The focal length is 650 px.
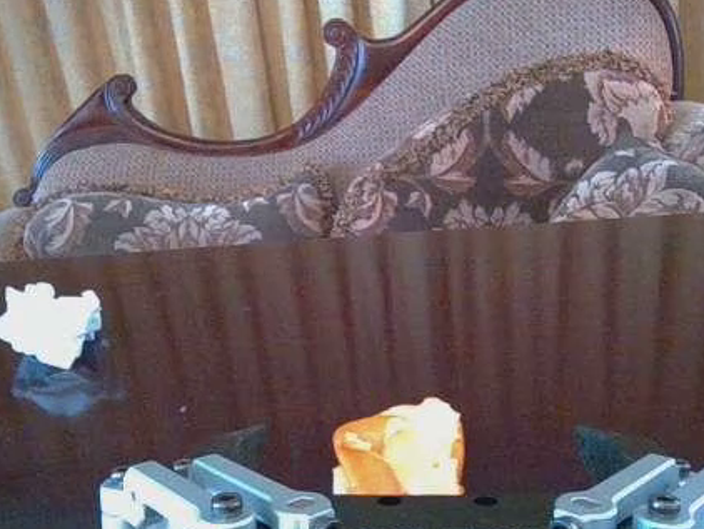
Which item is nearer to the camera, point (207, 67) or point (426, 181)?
point (426, 181)

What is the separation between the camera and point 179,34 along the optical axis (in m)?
2.107

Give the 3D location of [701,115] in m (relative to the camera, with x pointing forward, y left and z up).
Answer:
(1.289, -0.711, 0.303)

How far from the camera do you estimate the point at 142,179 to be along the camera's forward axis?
5.400ft

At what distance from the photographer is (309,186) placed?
1523 mm

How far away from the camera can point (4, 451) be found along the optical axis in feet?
0.954

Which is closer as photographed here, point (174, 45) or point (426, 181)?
point (426, 181)

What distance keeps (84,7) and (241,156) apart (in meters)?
0.893

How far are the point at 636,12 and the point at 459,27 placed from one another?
39.9 centimetres

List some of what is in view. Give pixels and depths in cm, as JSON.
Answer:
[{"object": "white wad", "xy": [49, 324], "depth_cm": 35.2}]

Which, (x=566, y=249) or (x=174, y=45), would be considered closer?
(x=566, y=249)

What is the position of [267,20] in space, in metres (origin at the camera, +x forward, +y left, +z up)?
(2.072, 0.260, 0.759)

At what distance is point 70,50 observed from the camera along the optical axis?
216.8 centimetres

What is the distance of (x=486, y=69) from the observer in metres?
1.488

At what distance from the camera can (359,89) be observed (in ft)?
5.306

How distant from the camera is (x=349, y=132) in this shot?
1.618 metres

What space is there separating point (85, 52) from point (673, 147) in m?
1.805

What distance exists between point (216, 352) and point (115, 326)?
0.280 ft
